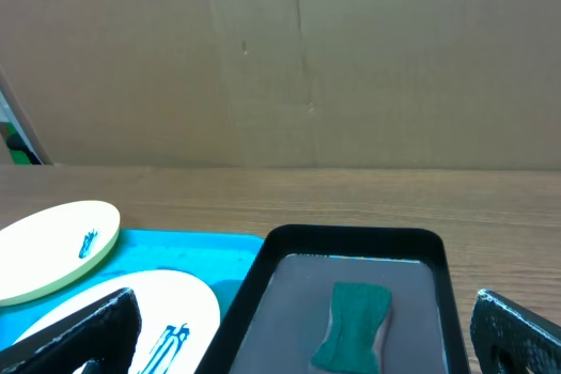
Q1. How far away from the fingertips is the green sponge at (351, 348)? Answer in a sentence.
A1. The straight-line distance between the gripper tips and the green sponge at (351, 348) is 193 mm.

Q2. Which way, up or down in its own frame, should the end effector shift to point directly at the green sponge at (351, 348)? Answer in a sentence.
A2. For pointing at the green sponge at (351, 348), the required vertical shift in the gripper's frame is down.

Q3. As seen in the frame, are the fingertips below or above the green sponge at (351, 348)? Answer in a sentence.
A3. In the frame, the fingertips are above the green sponge at (351, 348).

